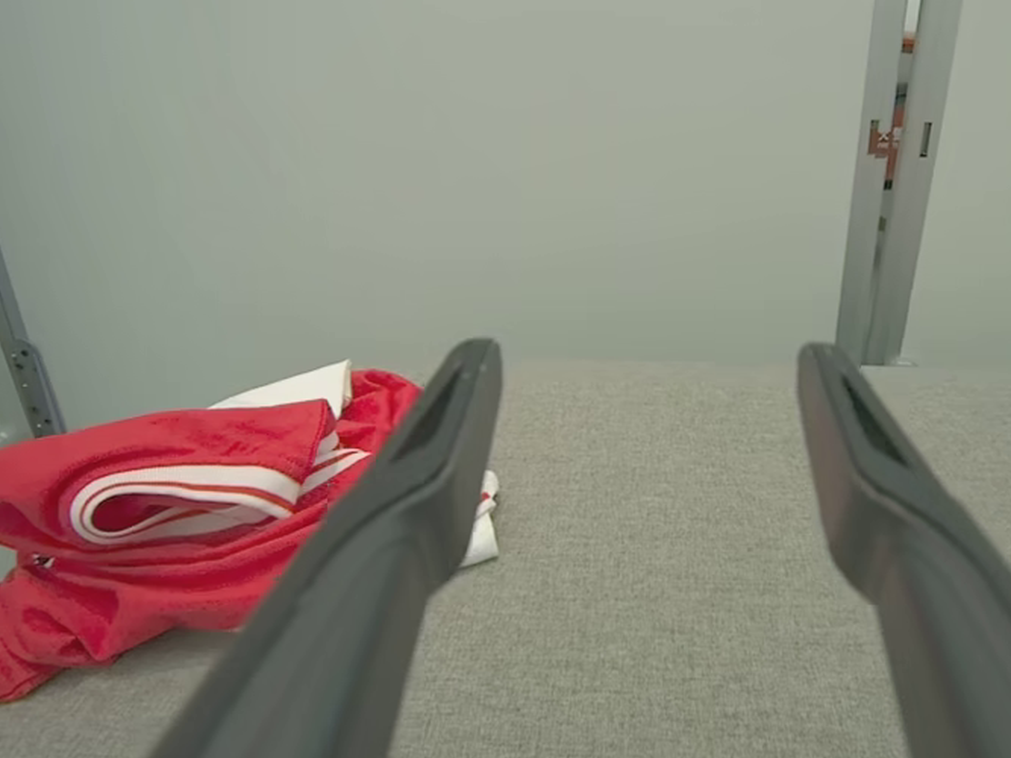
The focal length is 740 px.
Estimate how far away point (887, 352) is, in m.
0.816
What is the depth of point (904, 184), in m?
0.752
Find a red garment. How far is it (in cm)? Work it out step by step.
Position in the image: (184, 552)
Edges: (170, 413), (216, 628)
Apparent size = sqrt((216 - 170)^2 + (628 - 413)^2) = 220 px
Physical size ≈ 8.8 cm
Depth = focal length * physical size / apparent size = 740 * 8.8 / 220 = 29.6 cm
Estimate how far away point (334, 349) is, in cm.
85.3
